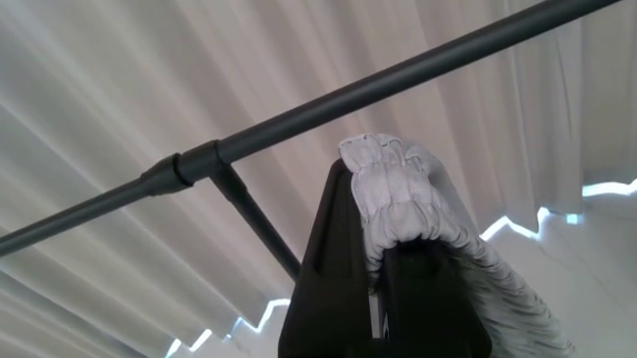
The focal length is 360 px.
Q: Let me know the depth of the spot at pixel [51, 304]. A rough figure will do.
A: 1417 millimeters
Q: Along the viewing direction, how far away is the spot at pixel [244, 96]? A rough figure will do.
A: 1033 millimeters
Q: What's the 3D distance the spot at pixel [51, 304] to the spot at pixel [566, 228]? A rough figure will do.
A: 2002 millimeters
